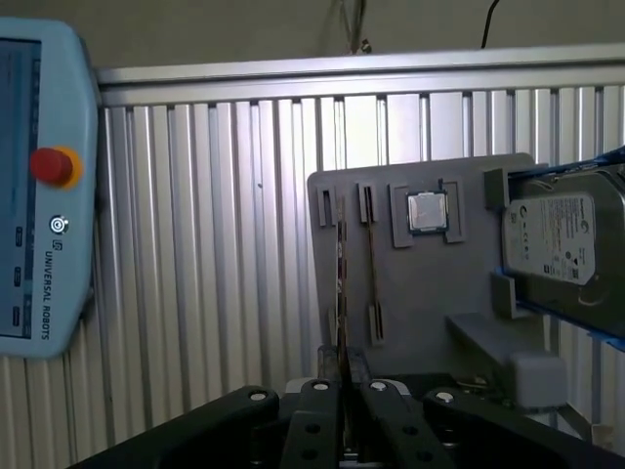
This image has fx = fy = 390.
Question: Check: the grey holder at (420, 283) nearer than 9.1 in to camera? True or false?
Answer: False

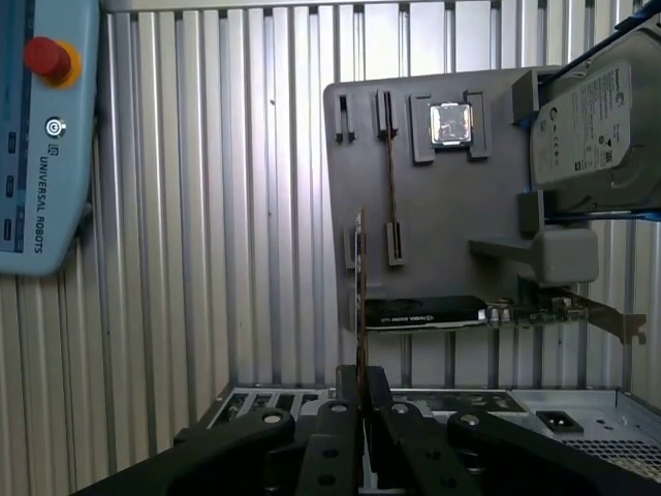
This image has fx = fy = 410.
Question: Check: the processor at (451, 122) nearer than 5 in to camera? True or false?
Answer: False

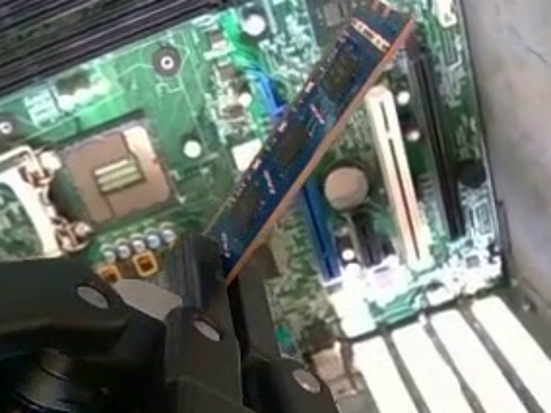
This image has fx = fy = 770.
Question: Check: the ram at (307, 138) nearer than 4 in to camera? True or false?
Answer: False

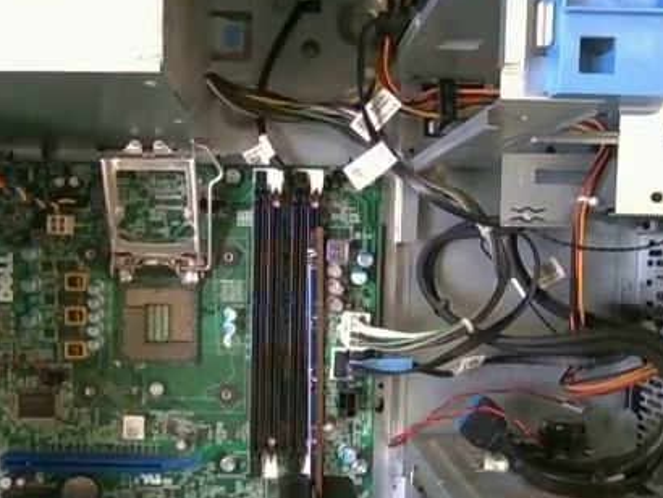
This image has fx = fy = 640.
Question: Check: the CPU socket at (157, 327) nearer than 30 in to camera? True or false?
Answer: True

